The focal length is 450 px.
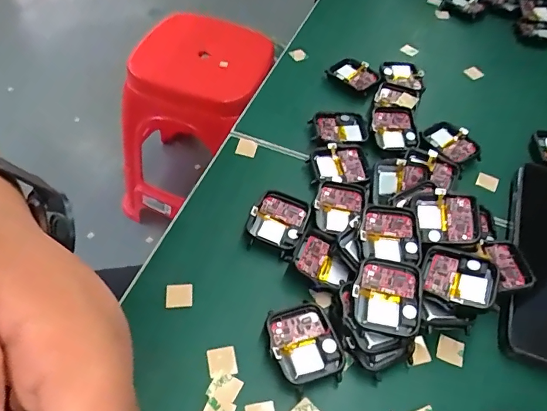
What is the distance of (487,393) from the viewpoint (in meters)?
0.255

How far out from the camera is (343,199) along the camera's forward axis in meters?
0.321

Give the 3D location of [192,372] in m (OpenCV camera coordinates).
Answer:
(-0.045, 0.091, 0.248)

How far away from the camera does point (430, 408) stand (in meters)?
0.246

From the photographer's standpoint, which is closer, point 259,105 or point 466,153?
point 466,153

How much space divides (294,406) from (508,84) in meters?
0.465

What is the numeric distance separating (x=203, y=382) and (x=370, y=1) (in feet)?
1.845

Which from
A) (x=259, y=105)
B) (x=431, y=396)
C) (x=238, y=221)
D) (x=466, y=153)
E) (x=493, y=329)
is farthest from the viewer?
(x=259, y=105)

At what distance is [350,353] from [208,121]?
2.250 feet

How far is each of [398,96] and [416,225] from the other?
0.159 meters

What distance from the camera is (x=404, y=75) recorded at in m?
0.426

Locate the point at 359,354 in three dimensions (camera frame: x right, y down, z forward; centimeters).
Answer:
(4.7, 8.3, 25.1)

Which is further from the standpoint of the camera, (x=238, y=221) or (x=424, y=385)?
(x=238, y=221)

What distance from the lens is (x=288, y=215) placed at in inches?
12.27

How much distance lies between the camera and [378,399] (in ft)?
0.814

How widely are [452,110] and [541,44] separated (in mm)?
113

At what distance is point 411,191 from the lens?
31.5cm

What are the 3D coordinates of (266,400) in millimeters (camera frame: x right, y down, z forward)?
(-4, 104, 241)

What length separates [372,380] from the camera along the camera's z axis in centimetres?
25.4

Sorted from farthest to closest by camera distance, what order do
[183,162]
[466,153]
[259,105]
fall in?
[183,162] → [259,105] → [466,153]

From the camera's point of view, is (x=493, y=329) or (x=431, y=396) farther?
(x=493, y=329)

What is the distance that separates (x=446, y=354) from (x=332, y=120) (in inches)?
7.83

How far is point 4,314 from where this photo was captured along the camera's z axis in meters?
0.132
